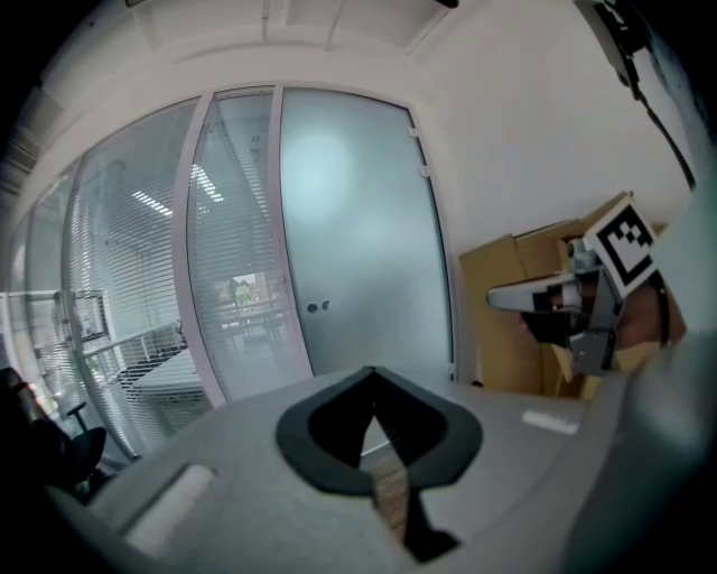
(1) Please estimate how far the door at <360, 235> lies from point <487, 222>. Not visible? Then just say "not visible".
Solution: Estimated: 758mm.
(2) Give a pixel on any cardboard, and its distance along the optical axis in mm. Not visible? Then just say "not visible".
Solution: <491, 338>, 677mm
